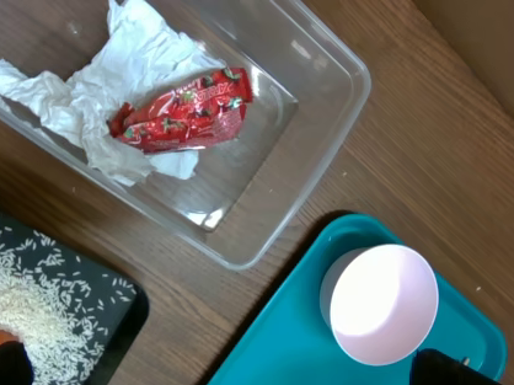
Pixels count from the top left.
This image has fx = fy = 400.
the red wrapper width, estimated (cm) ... 5.0
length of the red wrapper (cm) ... 11.3
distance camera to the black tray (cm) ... 37.1
